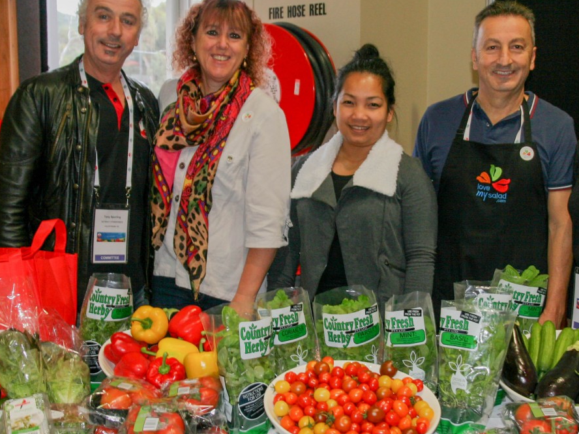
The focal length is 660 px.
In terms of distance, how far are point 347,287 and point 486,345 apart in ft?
1.34

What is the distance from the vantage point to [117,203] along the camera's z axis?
97.7 inches

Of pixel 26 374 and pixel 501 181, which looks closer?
pixel 26 374

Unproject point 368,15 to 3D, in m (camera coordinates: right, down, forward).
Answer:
(0.43, -1.09, 3.56)

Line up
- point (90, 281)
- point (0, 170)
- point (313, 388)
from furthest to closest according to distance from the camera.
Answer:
point (0, 170) → point (90, 281) → point (313, 388)

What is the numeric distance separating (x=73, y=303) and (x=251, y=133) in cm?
84

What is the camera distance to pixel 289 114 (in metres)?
3.73

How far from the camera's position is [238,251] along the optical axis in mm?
2439

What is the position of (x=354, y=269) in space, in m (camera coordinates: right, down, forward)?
(0.24, 0.19, 2.42)

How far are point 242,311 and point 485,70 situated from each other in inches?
52.9

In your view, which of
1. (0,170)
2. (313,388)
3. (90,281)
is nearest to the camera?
(313,388)

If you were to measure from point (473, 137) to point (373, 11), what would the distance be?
1.32 metres

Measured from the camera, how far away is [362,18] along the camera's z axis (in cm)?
353

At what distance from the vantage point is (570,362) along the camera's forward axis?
1.67 meters

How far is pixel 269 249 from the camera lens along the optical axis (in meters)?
2.38

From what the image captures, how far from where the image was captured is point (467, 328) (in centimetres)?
161

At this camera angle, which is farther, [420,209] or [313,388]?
[420,209]

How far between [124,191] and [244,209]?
1.54 ft

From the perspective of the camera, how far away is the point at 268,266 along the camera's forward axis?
2413 millimetres

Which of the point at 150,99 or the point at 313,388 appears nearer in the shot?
the point at 313,388

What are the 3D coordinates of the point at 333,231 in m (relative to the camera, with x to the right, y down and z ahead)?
(0.16, 0.05, 2.45)

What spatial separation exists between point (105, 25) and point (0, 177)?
667mm

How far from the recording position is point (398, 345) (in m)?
1.71
